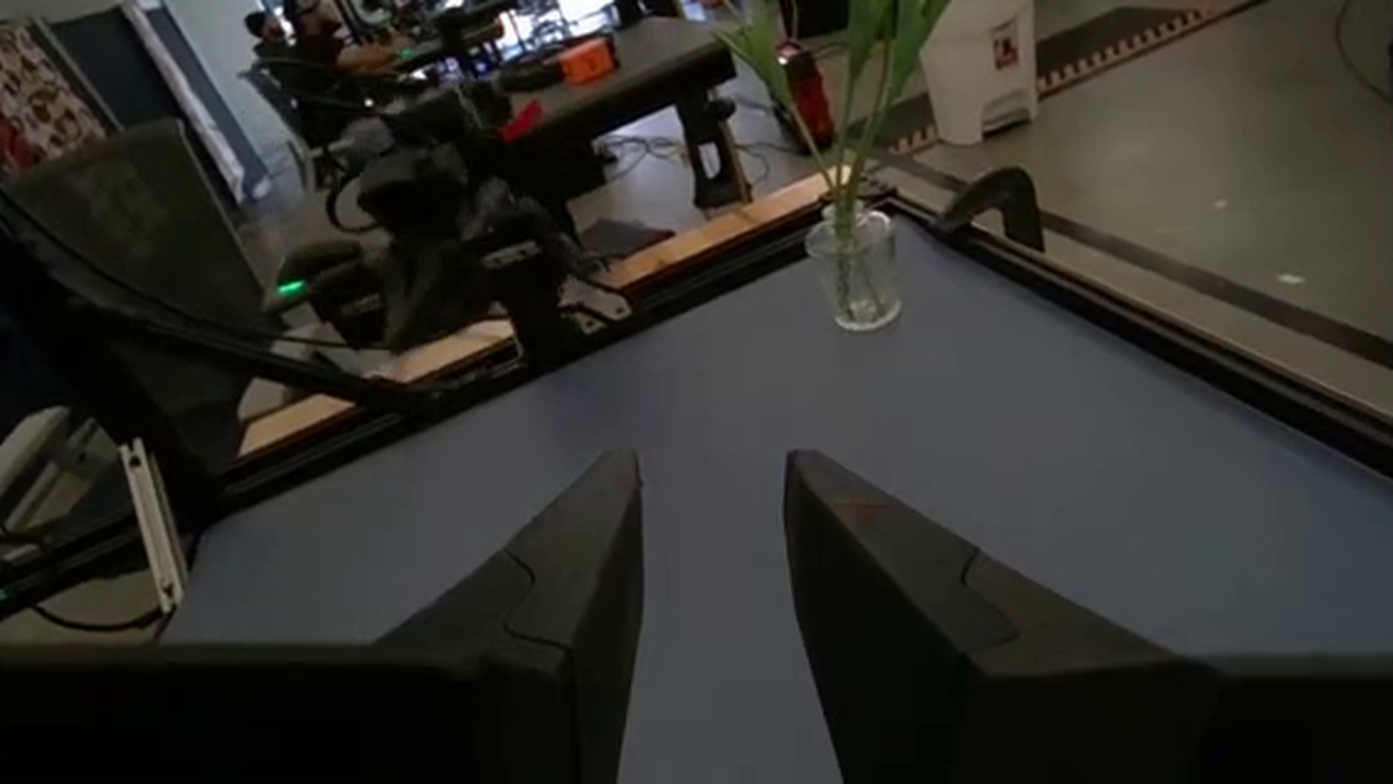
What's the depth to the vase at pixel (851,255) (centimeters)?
Approximately 62.6 cm.
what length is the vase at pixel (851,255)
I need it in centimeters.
Approximately 8.5 cm.
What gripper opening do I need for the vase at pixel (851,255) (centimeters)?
Approximately 6.1 cm.
